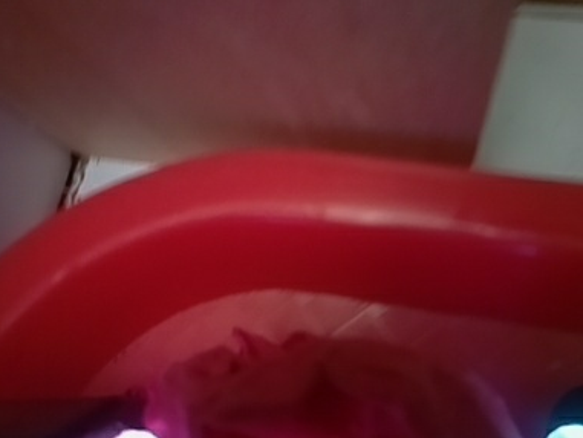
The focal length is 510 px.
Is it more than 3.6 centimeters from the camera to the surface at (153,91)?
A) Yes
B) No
A)
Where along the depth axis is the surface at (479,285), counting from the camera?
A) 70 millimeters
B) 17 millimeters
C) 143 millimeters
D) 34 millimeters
A)
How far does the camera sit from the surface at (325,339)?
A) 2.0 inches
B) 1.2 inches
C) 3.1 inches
C)
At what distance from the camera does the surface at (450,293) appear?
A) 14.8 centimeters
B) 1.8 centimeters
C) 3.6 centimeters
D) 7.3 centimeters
D)
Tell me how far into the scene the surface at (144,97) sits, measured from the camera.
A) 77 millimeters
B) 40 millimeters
A)
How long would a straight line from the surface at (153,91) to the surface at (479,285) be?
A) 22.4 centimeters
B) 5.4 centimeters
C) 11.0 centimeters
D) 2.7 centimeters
B)
